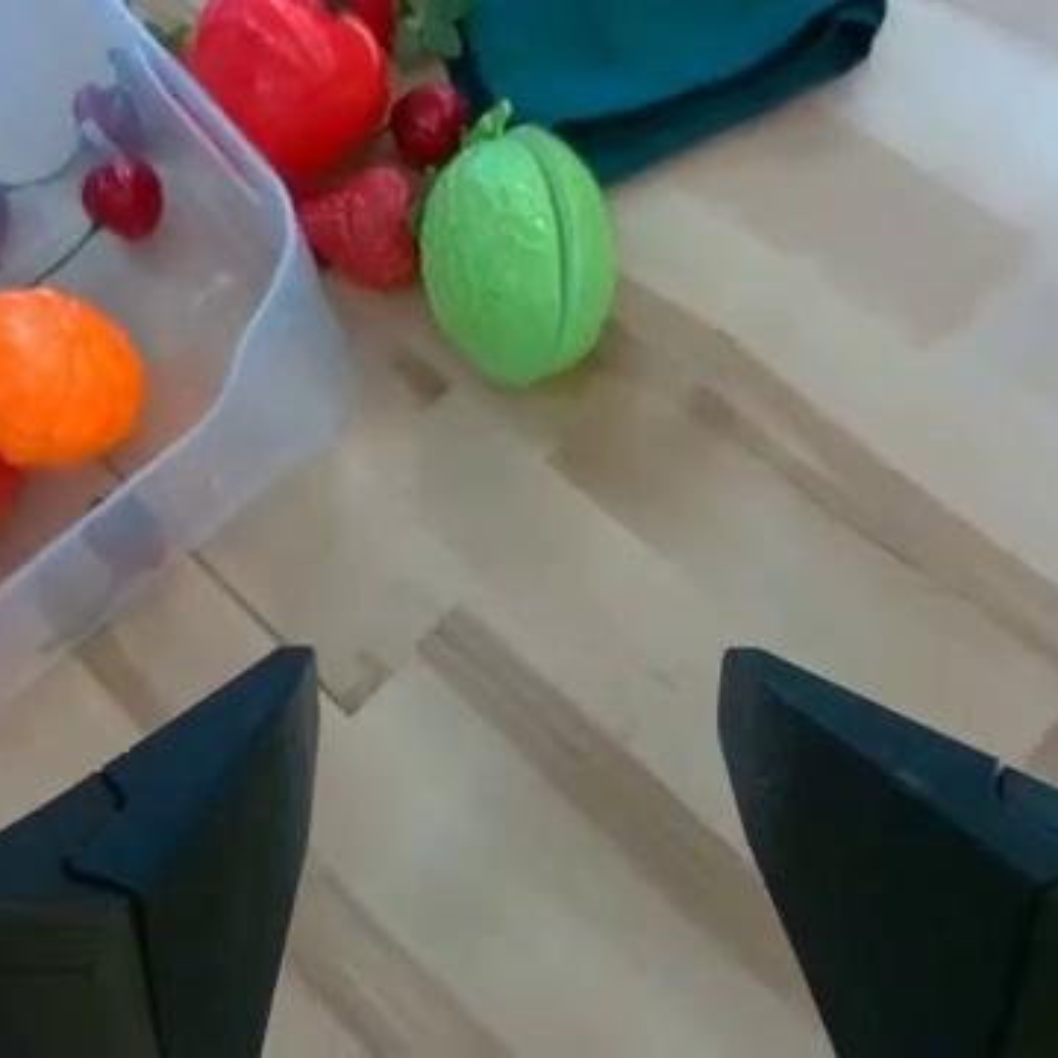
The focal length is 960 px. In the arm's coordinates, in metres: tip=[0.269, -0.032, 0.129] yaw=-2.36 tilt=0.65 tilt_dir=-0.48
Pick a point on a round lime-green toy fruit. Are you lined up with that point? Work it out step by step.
Round lime-green toy fruit: at (512, 224)
Spot straight below the gripper: (623, 741)
Offset right in the picture ~ -0.020 m
Offset up in the picture ~ 0.122 m
Picture right, in the arm's axes = (cos(yaw), sin(yaw)) = (cos(-2.36), sin(-2.36)) = (-0.710, -0.704)
Picture up, in the arm's axes = (-sin(yaw), cos(yaw)) = (0.704, -0.710)
Move = offset right * picture right + offset up * picture up = -0.020 * (-0.710, -0.704) + 0.122 * (0.704, -0.710) = (0.100, -0.073) m
New position = tip + move = (0.269, -0.032) + (0.100, -0.073) = (0.369, -0.105) m
Length of the move = sqrt(0.100**2 + (-0.073)**2) = 0.124 m
Lined up (within 0.02 m)? 0.124 >= 0.02, so no
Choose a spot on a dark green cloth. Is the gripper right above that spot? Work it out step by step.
Dark green cloth: at (639, 74)
Spot straight below the gripper: (623, 741)
Offset right in the picture ~ 0.013 m
Offset up in the picture ~ 0.187 m
Picture right, in the arm's axes = (cos(yaw), sin(yaw)) = (cos(-2.36), sin(-2.36)) = (-0.710, -0.704)
Picture up, in the arm's axes = (-sin(yaw), cos(yaw)) = (0.704, -0.710)
Move = offset right * picture right + offset up * picture up = 0.013 * (-0.710, -0.704) + 0.187 * (0.704, -0.710) = (0.122, -0.142) m
New position = tip + move = (0.269, -0.032) + (0.122, -0.142) = (0.391, -0.174) m
Length of the move = sqrt(0.122**2 + (-0.142)**2) = 0.187 m
Lined up (within 0.02 m)? 0.187 >= 0.02, so no
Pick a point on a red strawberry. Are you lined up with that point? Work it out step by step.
Red strawberry: at (357, 218)
Spot straight below the gripper: (623, 741)
Offset right in the picture ~ -0.066 m
Offset up in the picture ~ 0.140 m
Picture right, in the arm's axes = (cos(yaw), sin(yaw)) = (cos(-2.36), sin(-2.36)) = (-0.710, -0.704)
Picture up, in the arm's axes = (-sin(yaw), cos(yaw)) = (0.704, -0.710)
Move = offset right * picture right + offset up * picture up = -0.066 * (-0.710, -0.704) + 0.140 * (0.704, -0.710) = (0.145, -0.053) m
New position = tip + move = (0.269, -0.032) + (0.145, -0.053) = (0.414, -0.085) m
Length of the move = sqrt(0.145**2 + (-0.053)**2) = 0.154 m
Lined up (within 0.02 m)? 0.154 >= 0.02, so no
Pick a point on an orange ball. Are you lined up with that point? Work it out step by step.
Orange ball: at (42, 365)
Spot straight below the gripper: (623, 741)
Offset right in the picture ~ -0.140 m
Offset up in the picture ~ 0.093 m
Picture right, in the arm's axes = (cos(yaw), sin(yaw)) = (cos(-2.36), sin(-2.36)) = (-0.710, -0.704)
Picture up, in the arm's axes = (-sin(yaw), cos(yaw)) = (0.704, -0.710)
Move = offset right * picture right + offset up * picture up = -0.140 * (-0.710, -0.704) + 0.093 * (0.704, -0.710) = (0.165, 0.033) m
New position = tip + move = (0.269, -0.032) + (0.165, 0.033) = (0.434, 0.001) m
Length of the move = sqrt(0.165**2 + 0.033**2) = 0.168 m
Lined up (within 0.02 m)? 0.168 >= 0.02, so no
